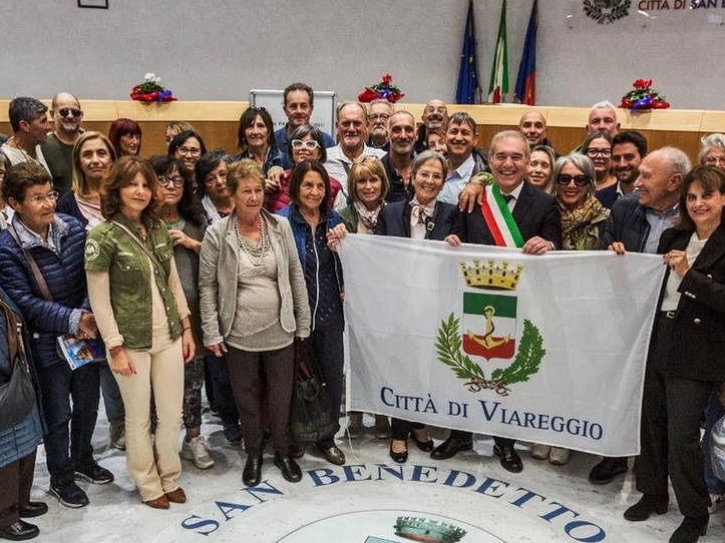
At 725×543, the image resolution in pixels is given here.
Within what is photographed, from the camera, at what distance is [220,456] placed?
147 inches

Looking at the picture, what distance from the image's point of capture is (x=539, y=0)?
9.66 meters

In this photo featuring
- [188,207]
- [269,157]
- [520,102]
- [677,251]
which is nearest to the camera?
[677,251]

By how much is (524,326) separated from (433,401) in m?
0.66

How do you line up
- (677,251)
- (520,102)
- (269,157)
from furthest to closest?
(520,102) > (269,157) > (677,251)

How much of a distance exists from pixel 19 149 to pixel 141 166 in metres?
1.68

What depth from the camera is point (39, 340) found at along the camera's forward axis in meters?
2.97

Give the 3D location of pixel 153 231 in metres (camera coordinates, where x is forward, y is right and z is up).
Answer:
(3.02, -0.93, 0.18)

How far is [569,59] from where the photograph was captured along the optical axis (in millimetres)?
9741

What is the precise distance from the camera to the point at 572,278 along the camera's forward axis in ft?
10.6

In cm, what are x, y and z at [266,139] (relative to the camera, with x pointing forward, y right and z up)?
(432, -62, 85)

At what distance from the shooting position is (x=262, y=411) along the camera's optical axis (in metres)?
3.60

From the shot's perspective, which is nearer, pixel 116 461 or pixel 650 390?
pixel 650 390

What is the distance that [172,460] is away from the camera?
328cm

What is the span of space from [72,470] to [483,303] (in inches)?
86.0

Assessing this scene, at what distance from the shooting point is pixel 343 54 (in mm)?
10138

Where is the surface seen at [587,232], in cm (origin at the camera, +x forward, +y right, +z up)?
(329, 109, 19)

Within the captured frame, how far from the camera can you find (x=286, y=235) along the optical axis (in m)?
3.25

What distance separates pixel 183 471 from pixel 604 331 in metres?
2.28

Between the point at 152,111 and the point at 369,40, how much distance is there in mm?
4005

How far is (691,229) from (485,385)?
1.27 meters

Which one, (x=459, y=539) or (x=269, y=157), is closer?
(x=459, y=539)

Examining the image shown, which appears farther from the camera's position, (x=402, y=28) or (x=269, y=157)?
(x=402, y=28)
